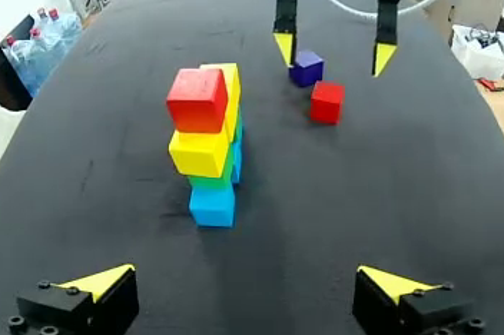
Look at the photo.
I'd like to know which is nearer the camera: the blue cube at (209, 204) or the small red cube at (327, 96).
the blue cube
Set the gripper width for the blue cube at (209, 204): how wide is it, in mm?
35 mm
